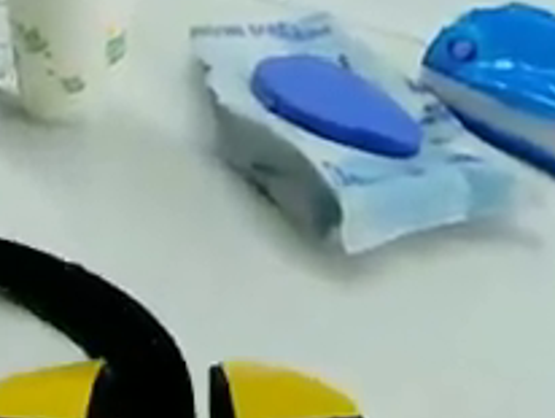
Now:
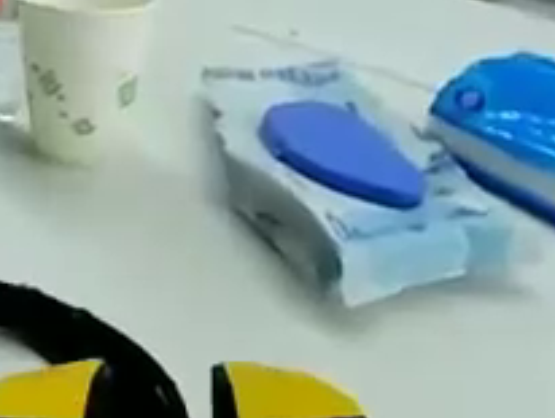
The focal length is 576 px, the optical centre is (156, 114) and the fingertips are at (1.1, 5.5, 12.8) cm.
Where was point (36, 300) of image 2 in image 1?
[27, 255]
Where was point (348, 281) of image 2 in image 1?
[348, 227]
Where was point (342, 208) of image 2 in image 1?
[338, 156]
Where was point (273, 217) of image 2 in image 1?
[269, 167]
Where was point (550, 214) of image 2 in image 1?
[548, 163]
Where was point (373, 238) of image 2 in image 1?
[371, 184]
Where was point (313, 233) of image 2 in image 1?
[311, 181]
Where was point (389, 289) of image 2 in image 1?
[388, 235]
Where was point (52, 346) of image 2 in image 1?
[44, 303]
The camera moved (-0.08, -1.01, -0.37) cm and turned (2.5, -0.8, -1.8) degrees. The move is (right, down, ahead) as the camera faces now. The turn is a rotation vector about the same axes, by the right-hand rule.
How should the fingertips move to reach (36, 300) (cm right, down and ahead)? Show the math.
Match in image 1: (27, 255)
Lens distortion: too large to triangulate
Depth ≈ 17.8 cm
Right of the camera ≈ -3.9 cm
Down from the camera ≈ 6.1 cm
From the fingertips = (right, down, depth) - fingertips = (-3.9, 6.1, 17.8) - (1.1, 5.5, 12.8) = (-5.0, 0.6, 5.0) cm
Would the fingertips close on that exact spot? no
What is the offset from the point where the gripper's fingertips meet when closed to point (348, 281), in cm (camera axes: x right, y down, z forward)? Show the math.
Match in image 1: (348, 227)
Lens distortion: too large to triangulate
Depth ≈ 18.3 cm
Right of the camera ≈ 6.6 cm
Down from the camera ≈ 5.7 cm
From the fingertips = (right, down, depth) - fingertips = (6.6, 5.7, 18.3) - (1.1, 5.5, 12.8) = (5.5, 0.2, 5.5) cm
Would the fingertips close on that exact spot? no
